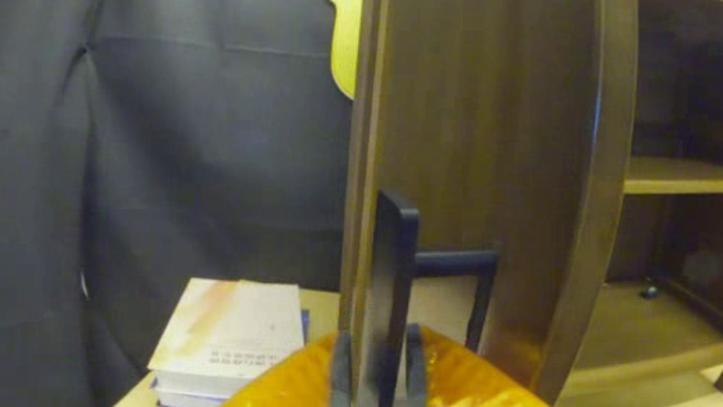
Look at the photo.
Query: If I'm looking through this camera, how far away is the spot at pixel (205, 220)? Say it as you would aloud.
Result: Ninety-one centimetres.
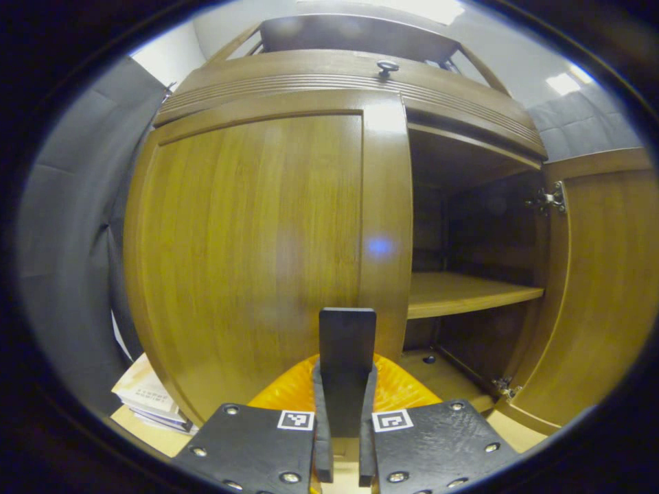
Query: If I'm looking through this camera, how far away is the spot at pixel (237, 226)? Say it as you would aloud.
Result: Seventeen centimetres.
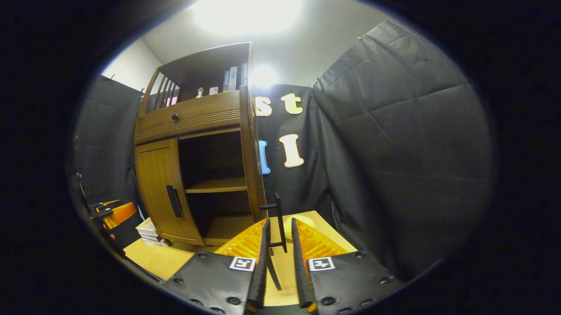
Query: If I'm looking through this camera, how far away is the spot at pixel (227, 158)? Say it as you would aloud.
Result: Seventy-nine centimetres.
